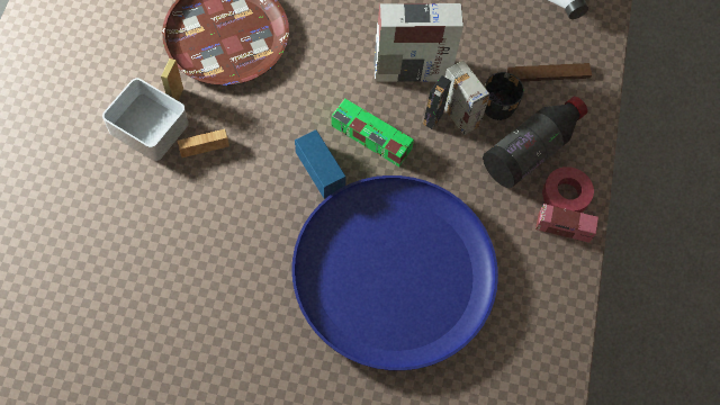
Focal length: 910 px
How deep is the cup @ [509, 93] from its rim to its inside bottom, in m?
approximately 0.043 m
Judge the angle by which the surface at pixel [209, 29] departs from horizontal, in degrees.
approximately 0°
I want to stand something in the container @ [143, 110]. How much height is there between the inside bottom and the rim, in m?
approximately 0.039 m
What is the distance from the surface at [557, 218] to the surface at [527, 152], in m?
approximately 0.094 m
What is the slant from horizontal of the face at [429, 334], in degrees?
approximately 0°
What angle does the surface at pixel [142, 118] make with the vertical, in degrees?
approximately 90°
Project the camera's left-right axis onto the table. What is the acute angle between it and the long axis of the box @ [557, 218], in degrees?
approximately 14°
